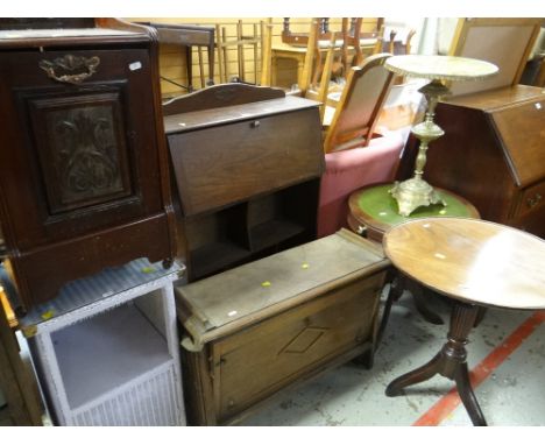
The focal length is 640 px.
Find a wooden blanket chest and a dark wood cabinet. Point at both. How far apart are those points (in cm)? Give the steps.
Wooden blanket chest: pixel (277, 323), depth ≈ 224.9 cm
Dark wood cabinet: pixel (242, 172), depth ≈ 238.8 cm
Difference across the image ≈ 55.8 cm
Depth difference = 238.8 − 224.9 = 13.9 cm
Distance = √(difference across the image² + depth difference²) = √(55.8² + 13.9²) = 57.5 cm
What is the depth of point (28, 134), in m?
1.69
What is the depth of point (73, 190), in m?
1.80
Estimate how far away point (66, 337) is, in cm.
226.8
